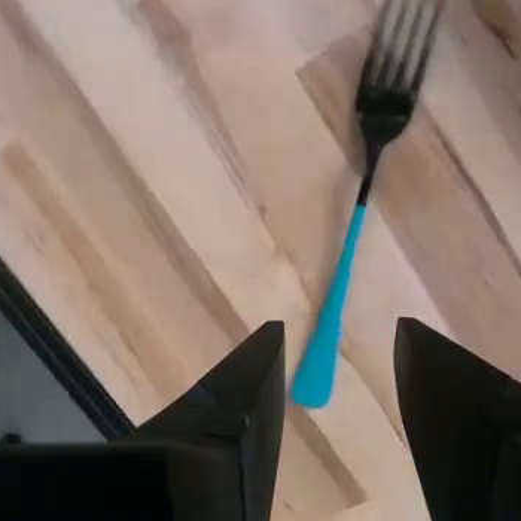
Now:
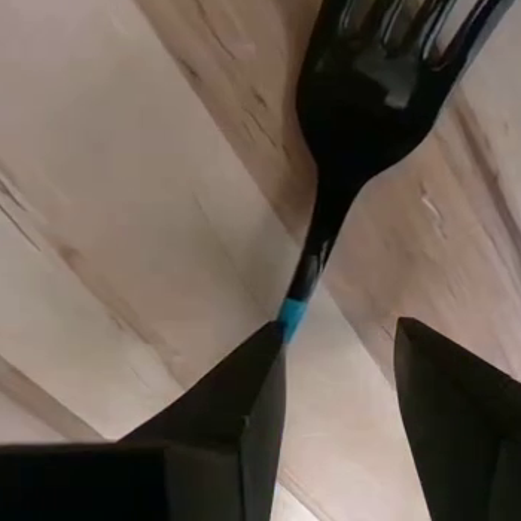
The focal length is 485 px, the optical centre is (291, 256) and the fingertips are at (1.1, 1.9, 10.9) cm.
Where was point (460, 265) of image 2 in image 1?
[443, 197]
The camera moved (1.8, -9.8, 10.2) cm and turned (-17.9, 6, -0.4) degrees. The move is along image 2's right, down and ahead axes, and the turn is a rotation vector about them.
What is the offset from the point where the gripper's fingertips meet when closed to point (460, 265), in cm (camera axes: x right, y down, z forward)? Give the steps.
In image 1: (443, 197)
Lens distortion: small
Corrected for the turn = (443, 197) rotated by (17.9, -6, 0.4) degrees = (401, 37)
Disparity in y = 37 − 265 = -228 px
Pixels from centre = 37 − 256 = -219 px
Depth = (focal length × move down − pixels from centre × move ahead) ÷ disparity = (485 × (-9.8) − (-219) × 10.2) ÷ (-228) = (-4753 − (-2233.8)) ÷ (-228) = -2519.2 ÷ (-228) = 11.0 cm
Right of the camera = (x − centre x) × depth ÷ focal length = (460 − 291) × 11.0 ÷ 485 = 3.8 cm
Down from the camera = (y − centre y) × depth ÷ focal length = (265 − 256) × 11.0 ÷ 485 = 0.2 cm
Offset = (right, down, depth) − fingertips = (3.8, 0.2, 11.0) − (1.1, 1.9, 10.9) = (2.7, -1.7, 0.1) cm
Would the fingertips close on that exact spot? maybe
